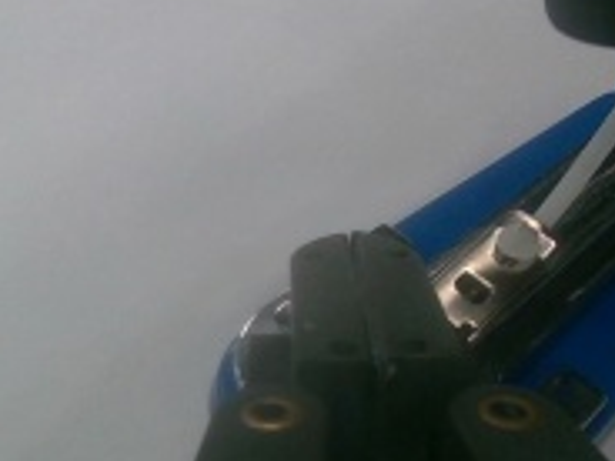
What depth would a depth sensor at the camera report for the spot at <609, 439> (millimetres)?
135 mm.
The spot at <35, 268> — depth (millimetres)?
157 mm.
Which of the spot at <382, 131> and the spot at <232, 21> is at the greater distance from the camera?
The spot at <232, 21>.
What's the distance to the spot at <245, 202> from the camera position (millimetres)?
172 mm.
Estimate the real-world distance between the spot at <609, 439> and the spot at <35, 268>. (Unit: millimetres)
122 mm.
What's the distance from my viewpoint to the spot at <98, 319> (millimetres)?
149 mm.
The spot at <155, 395> — depth (millimetres)?
138 mm.
